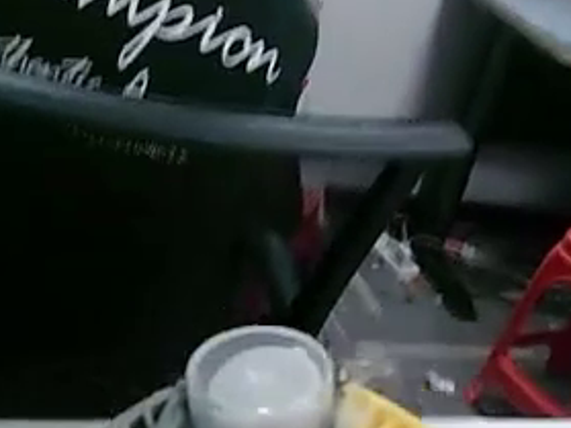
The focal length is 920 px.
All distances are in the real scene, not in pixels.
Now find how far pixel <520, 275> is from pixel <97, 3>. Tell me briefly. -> roughly 182 cm
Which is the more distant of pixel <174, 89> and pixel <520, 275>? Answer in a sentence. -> Pixel <520, 275> sits farther back.
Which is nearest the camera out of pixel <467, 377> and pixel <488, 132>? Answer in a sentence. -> That's pixel <467, 377>.
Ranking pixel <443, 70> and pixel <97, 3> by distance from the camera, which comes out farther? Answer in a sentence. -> Pixel <443, 70> sits farther back.
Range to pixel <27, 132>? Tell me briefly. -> Maybe 60 cm.
